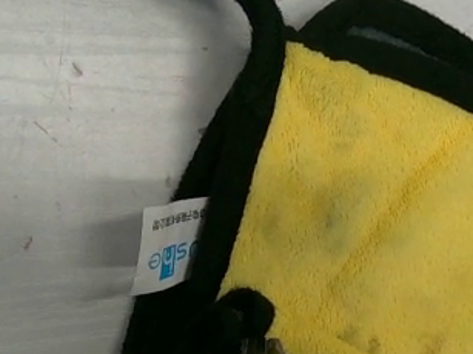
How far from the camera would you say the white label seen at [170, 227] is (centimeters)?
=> ~14.1 centimeters
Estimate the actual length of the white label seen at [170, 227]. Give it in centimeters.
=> ~2.1 centimeters
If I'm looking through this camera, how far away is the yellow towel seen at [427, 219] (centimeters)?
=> ~17.6 centimeters
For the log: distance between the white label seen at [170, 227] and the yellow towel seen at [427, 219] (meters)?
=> ~0.077 meters
